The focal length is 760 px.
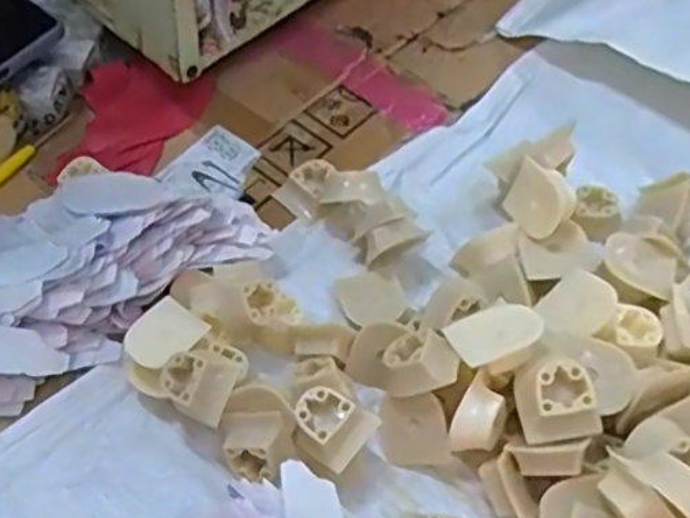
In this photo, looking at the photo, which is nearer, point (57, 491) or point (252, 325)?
point (57, 491)

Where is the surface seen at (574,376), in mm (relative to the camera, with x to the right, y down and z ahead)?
(124, 68, 443)

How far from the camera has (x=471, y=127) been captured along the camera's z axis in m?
0.66

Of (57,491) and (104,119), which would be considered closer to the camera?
(57,491)

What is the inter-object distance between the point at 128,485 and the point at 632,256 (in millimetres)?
349

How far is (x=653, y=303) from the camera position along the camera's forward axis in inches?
20.95

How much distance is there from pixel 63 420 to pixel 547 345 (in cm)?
29.8

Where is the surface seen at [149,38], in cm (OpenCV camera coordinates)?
(-15.4, -16.8, 61.1)

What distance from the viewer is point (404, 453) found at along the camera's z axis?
1.576ft

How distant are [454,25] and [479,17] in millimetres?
23

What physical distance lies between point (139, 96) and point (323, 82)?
15.4cm

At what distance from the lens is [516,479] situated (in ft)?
1.47

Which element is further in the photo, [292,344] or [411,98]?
[411,98]

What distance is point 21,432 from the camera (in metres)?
0.45

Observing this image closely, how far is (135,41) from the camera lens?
2.113 ft

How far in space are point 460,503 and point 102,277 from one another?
26.6cm

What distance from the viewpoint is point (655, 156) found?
712 millimetres

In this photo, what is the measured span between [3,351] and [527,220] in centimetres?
35.4

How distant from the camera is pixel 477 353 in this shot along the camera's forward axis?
44.9cm

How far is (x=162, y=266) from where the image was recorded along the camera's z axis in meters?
0.50

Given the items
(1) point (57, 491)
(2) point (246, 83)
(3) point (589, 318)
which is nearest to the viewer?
(1) point (57, 491)

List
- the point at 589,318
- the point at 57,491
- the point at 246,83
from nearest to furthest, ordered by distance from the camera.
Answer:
the point at 57,491 → the point at 589,318 → the point at 246,83

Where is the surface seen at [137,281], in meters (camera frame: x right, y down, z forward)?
(-0.137, 0.015, 0.494)
